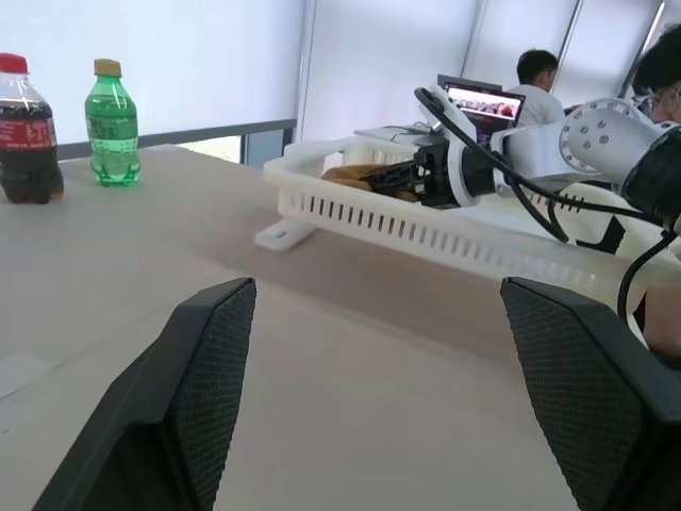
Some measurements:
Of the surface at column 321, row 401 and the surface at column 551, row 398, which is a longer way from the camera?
the surface at column 321, row 401
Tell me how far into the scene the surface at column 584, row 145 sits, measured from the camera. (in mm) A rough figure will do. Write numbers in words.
three hundred fourteen millimetres
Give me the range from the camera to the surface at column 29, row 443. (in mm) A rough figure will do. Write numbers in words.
two hundred fifteen millimetres
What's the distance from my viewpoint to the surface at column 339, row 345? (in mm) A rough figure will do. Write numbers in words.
three hundred twenty millimetres
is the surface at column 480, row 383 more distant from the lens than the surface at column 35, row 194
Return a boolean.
false
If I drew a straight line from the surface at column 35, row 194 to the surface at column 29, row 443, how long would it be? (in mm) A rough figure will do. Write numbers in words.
three hundred sixty millimetres
